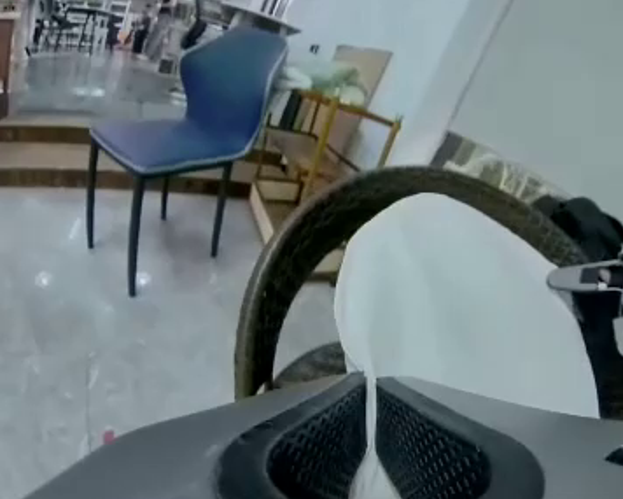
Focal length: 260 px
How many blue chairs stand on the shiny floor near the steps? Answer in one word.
One
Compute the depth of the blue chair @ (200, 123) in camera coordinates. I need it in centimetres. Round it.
90 cm
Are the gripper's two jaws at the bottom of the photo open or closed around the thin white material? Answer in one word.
Closed
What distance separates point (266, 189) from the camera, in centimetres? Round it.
135 cm
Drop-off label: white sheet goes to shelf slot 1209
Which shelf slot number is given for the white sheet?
The white sheet goes to shelf slot 1209.
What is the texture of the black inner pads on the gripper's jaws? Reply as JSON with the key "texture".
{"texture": "bumpy grid"}
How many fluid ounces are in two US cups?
16 fluid ounces
